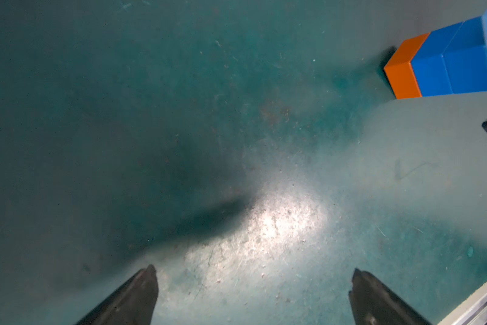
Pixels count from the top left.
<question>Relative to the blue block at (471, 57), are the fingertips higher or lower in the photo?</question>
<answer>In the photo, the fingertips appear lower than the blue block at (471, 57).</answer>
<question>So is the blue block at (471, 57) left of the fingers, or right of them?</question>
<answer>right</answer>
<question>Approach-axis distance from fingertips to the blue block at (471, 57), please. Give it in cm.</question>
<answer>6 centimetres or so.</answer>
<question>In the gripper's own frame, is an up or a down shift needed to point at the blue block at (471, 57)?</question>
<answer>You'd move up.</answer>
